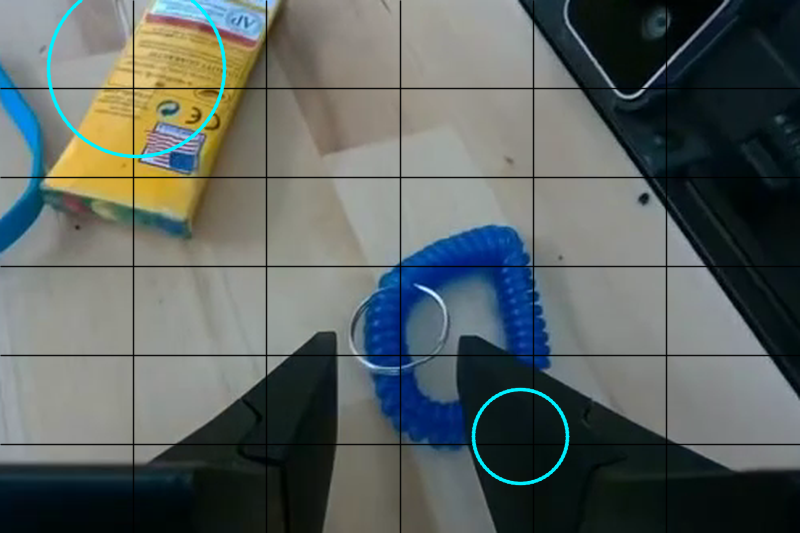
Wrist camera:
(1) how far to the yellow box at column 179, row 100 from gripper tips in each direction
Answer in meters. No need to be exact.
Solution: 0.06 left; 0.05 up; 0.05 forward
